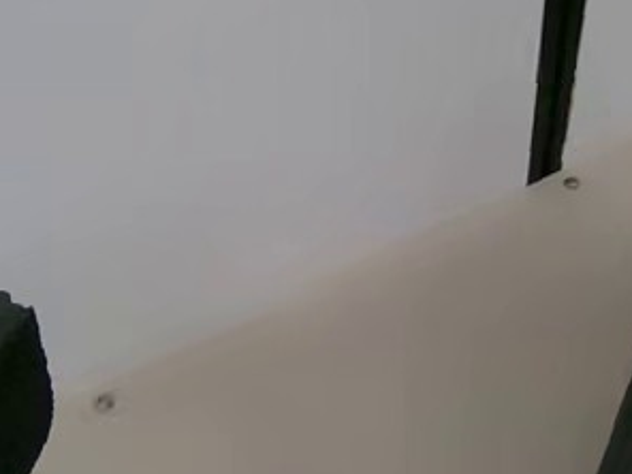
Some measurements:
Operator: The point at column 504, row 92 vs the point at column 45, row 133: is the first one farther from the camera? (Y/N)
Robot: Y.
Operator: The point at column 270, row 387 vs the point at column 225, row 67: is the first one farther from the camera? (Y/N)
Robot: Y.
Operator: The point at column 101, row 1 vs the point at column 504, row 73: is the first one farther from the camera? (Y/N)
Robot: N.
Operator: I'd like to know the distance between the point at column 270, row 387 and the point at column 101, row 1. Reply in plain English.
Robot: That's roughly 31.5 cm.
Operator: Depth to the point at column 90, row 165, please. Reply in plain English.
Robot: 53.2 cm from the camera.
